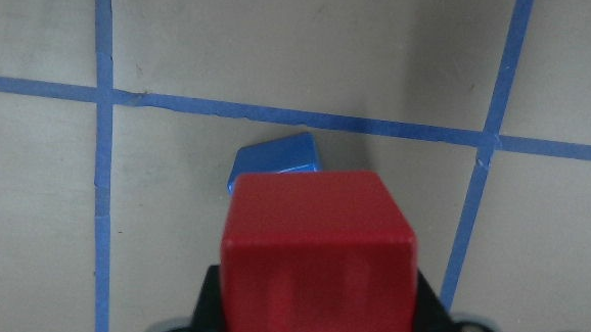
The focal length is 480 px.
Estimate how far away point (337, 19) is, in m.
0.27
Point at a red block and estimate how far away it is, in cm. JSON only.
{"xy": [318, 267], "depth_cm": 11.7}
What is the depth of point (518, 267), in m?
0.32
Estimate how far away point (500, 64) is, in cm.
27.7
